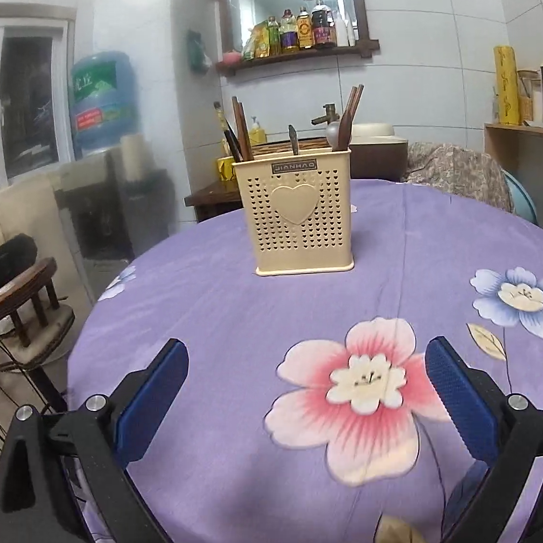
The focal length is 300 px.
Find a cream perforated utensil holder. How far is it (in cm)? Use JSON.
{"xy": [296, 202], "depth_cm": 35.3}
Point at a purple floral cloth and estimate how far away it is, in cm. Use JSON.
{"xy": [306, 437], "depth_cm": 17.8}
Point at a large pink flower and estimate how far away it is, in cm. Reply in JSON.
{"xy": [358, 400], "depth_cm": 20.3}
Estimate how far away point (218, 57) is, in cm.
120.5
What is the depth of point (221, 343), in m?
0.280
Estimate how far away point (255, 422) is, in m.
0.193
